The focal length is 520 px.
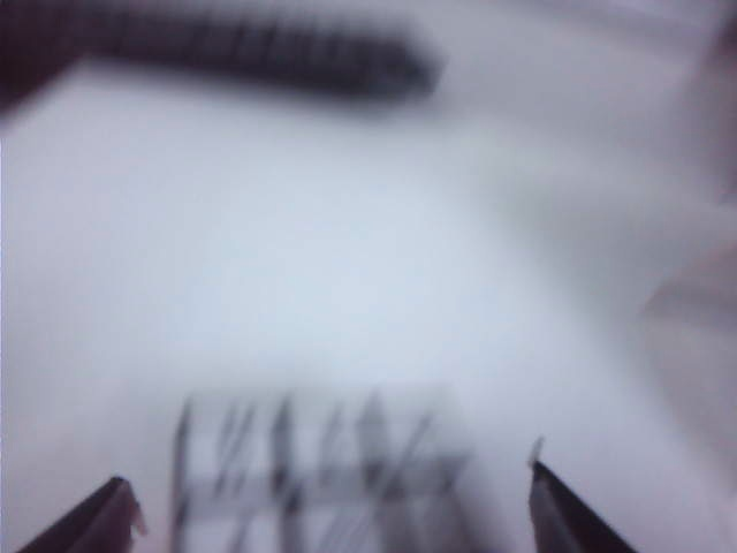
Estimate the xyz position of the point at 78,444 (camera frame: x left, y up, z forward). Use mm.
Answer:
(84, -47, 148)

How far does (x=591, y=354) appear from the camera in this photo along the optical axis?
0.765 feet

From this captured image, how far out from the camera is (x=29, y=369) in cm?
16.0

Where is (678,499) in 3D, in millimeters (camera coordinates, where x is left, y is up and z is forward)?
(-107, -79, 186)

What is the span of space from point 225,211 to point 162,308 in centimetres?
6.6

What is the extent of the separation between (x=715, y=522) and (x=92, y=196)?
0.896 feet

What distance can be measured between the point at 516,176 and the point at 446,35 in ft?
0.52

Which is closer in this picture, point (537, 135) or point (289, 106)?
point (289, 106)

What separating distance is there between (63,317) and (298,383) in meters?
0.08

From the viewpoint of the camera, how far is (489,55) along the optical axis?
0.43 meters

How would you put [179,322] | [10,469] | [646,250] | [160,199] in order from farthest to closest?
1. [646,250]
2. [160,199]
3. [179,322]
4. [10,469]

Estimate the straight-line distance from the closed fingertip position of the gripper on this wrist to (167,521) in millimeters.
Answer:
69

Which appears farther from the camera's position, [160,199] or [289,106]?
[289,106]

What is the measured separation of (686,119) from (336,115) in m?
0.29

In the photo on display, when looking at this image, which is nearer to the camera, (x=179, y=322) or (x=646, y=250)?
(x=179, y=322)

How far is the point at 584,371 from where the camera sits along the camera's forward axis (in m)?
0.22

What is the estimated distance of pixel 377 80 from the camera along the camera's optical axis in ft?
1.10

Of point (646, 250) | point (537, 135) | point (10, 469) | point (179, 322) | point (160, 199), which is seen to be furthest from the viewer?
point (537, 135)

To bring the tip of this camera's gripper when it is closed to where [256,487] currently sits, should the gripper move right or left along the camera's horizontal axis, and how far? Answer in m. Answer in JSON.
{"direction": "left", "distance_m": 0.026}

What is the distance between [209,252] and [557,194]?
23.1 cm

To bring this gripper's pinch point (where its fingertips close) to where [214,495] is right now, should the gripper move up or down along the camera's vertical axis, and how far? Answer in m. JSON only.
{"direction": "down", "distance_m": 0.023}

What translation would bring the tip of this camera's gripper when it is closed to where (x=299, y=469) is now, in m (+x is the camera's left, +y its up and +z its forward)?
(0.014, -0.020, 0.064)

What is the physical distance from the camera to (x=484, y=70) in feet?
1.42

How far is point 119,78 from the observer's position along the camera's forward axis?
1.001ft

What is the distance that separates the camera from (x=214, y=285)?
206mm

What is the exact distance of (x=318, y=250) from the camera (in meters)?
0.24

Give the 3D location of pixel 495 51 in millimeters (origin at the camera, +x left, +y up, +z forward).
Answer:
(-96, 186, 431)
